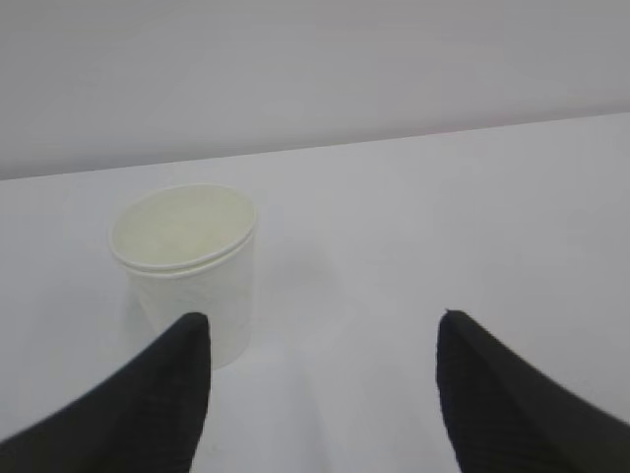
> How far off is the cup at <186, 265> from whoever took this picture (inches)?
8.6in
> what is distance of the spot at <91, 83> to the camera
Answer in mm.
440mm
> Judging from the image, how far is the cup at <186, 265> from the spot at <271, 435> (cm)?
9.4cm
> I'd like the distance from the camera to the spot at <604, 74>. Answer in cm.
55.6cm
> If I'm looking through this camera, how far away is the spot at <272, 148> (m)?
0.522m
